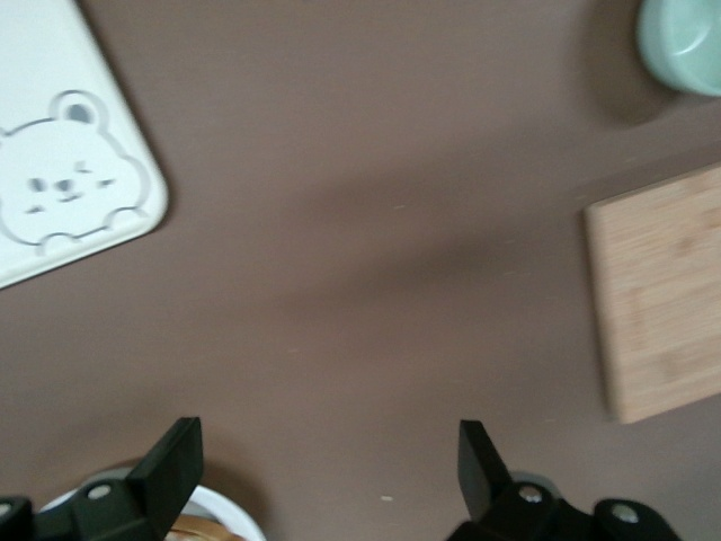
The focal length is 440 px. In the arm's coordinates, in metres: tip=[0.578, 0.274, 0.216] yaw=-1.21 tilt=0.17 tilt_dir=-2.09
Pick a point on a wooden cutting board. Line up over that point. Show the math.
Wooden cutting board: pixel (657, 233)
Going straight down, the gripper lands at: (319, 277)
Error right in the picture ≈ 0.308 m
Error up in the picture ≈ 0.032 m
Picture right, in the arm's axes = (cos(yaw), sin(yaw)) = (cos(-1.21), sin(-1.21)) = (0.353, -0.936)
Picture up, in the arm's axes = (-sin(yaw), cos(yaw)) = (0.936, 0.353)
Move = error right × picture right + error up × picture up = 0.308 × (0.353, -0.936) + 0.032 × (0.936, 0.353) = (0.139, -0.277) m
Target = tip + move = (0.578, 0.274) + (0.139, -0.277) = (0.717, -0.003) m
Distance to move = √(0.139² + (-0.277)²) = 0.310 m
Lined up before the move (within 0.02 m)? 0.310 ≥ 0.02, so no
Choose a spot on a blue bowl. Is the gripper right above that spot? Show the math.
Blue bowl: pixel (679, 30)
Going straight down, the gripper lands at: (319, 277)
Error right in the picture ≈ 0.295 m
Error up in the picture ≈ 0.199 m
Picture right, in the arm's axes = (cos(yaw), sin(yaw)) = (cos(-1.21), sin(-1.21)) = (0.353, -0.936)
Picture up, in the arm's axes = (-sin(yaw), cos(yaw)) = (0.936, 0.353)
Move = error right × picture right + error up × picture up = 0.295 × (0.353, -0.936) + 0.199 × (0.936, 0.353) = (0.290, -0.206) m
Target = tip + move = (0.578, 0.274) + (0.290, -0.206) = (0.868, 0.068) m
Distance to move = √(0.290² + (-0.206)²) = 0.356 m
Lined up (within 0.02 m)? 0.356 ≥ 0.02, so no
